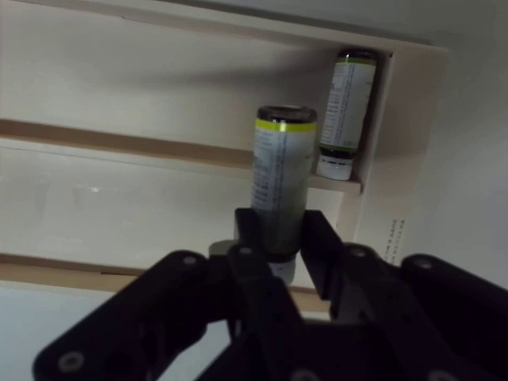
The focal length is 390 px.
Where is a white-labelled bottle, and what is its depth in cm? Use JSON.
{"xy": [284, 180], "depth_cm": 15.2}
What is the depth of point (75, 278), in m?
0.263
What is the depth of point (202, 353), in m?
0.299
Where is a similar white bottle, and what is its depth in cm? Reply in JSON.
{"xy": [348, 103], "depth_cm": 23.4}
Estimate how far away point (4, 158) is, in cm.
24.9
